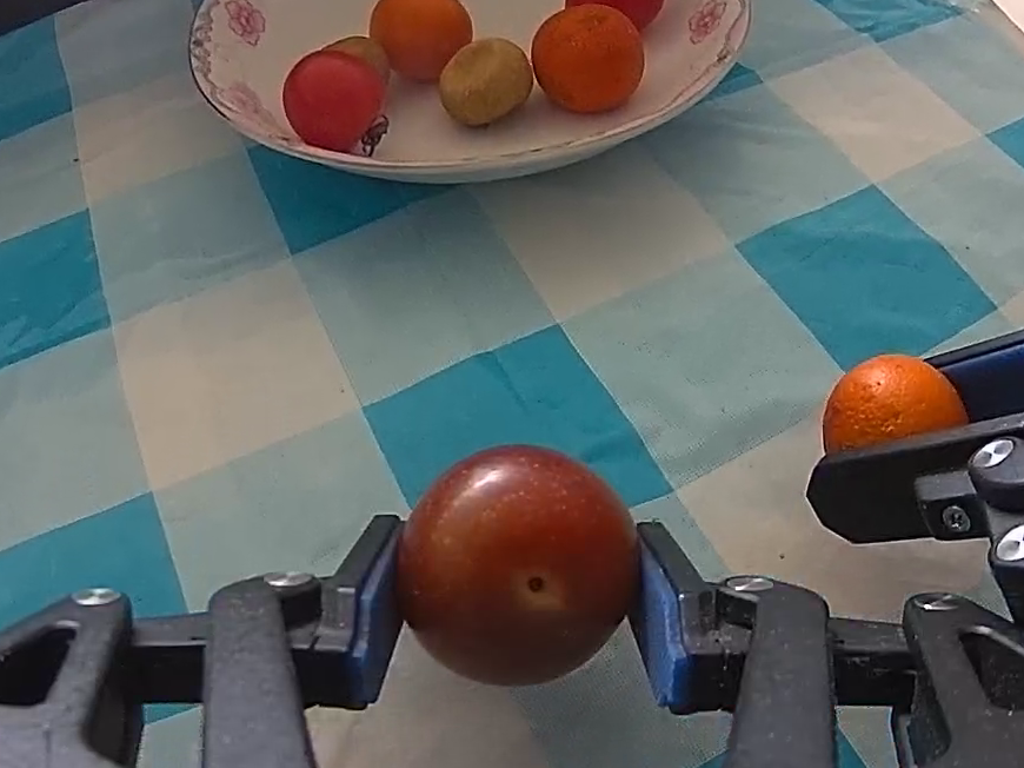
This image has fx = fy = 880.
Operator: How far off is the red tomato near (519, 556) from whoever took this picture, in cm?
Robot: 12 cm.
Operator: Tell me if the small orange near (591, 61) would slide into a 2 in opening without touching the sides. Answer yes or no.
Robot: Yes.
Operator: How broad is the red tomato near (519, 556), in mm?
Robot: 35 mm.
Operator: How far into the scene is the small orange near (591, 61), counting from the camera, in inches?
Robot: 10 in.
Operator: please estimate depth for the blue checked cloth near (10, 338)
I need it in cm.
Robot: 23 cm.
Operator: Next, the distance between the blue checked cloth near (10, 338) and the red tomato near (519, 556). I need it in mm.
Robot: 183 mm.
